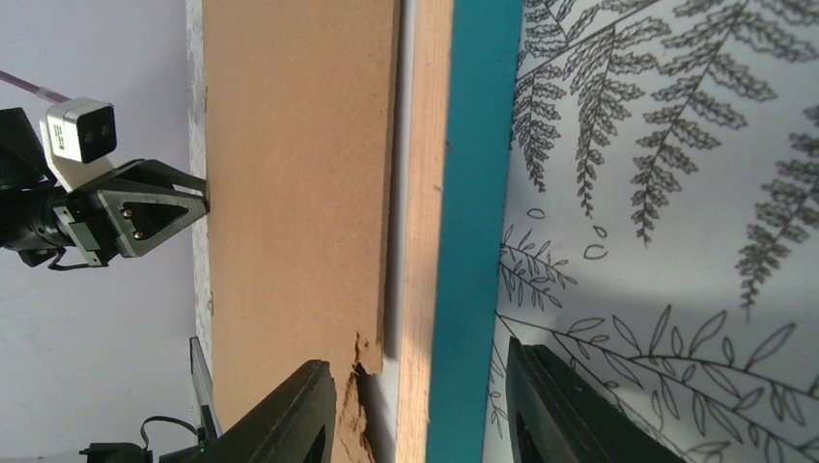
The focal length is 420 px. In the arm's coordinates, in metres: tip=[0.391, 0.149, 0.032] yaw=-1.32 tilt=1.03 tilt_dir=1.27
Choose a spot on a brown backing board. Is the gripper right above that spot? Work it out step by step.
Brown backing board: pixel (299, 55)
Going straight down, the gripper lands at: (461, 372)
Gap right in the picture ~ -0.107 m
Gap up in the picture ~ 0.120 m
Picture right, in the arm's axes = (cos(yaw), sin(yaw)) = (cos(-1.32), sin(-1.32)) = (0.248, -0.969)
Picture up, in the arm's axes = (-sin(yaw), cos(yaw)) = (0.969, 0.248)
Move = gap right * picture right + gap up * picture up = -0.107 * (0.248, -0.969) + 0.120 * (0.969, 0.248) = (0.090, 0.133) m
New position = tip + move = (0.391, 0.149) + (0.090, 0.133) = (0.481, 0.282) m
Distance to move = sqrt(0.090**2 + 0.133**2) = 0.161 m
Lined up (within 0.02 m)? 0.161 >= 0.02, so no
